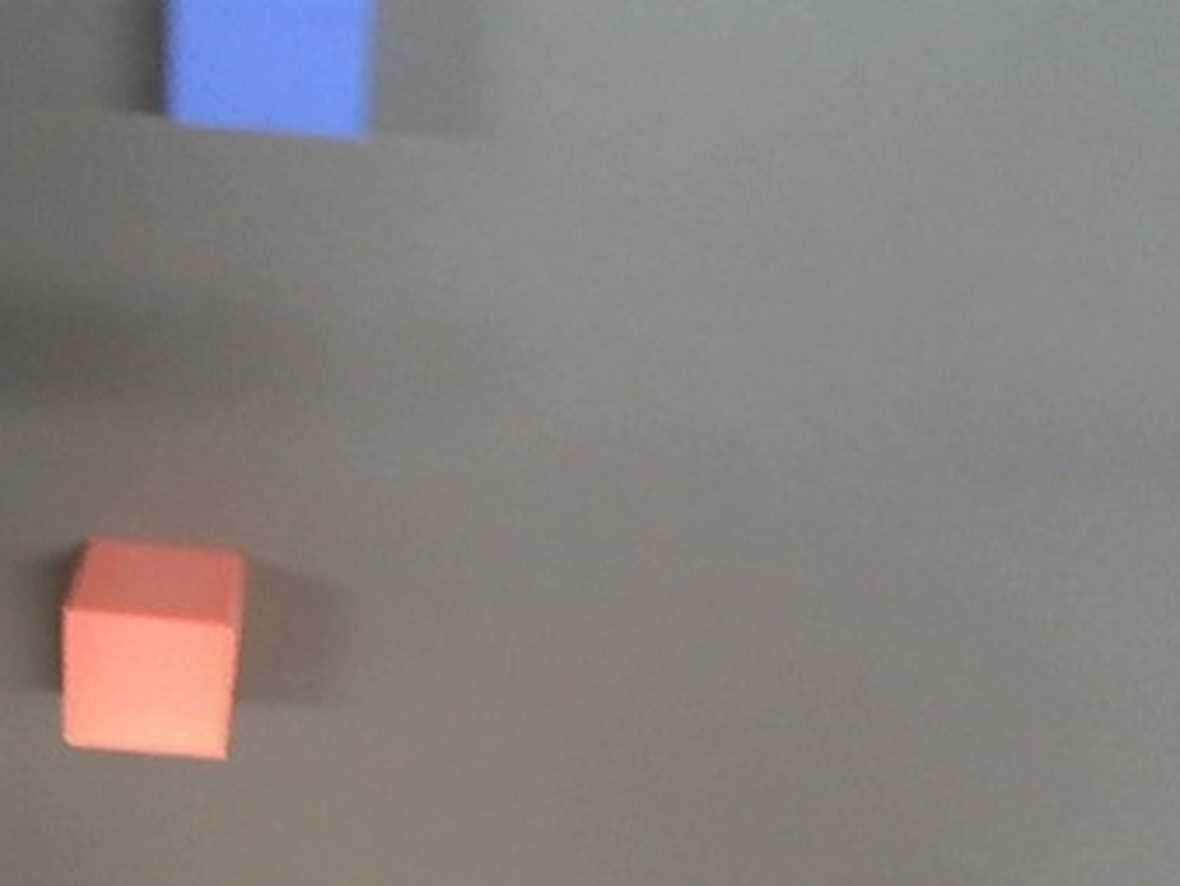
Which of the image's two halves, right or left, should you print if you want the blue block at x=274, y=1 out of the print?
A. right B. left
A
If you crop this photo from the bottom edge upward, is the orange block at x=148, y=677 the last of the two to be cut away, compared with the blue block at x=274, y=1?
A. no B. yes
A
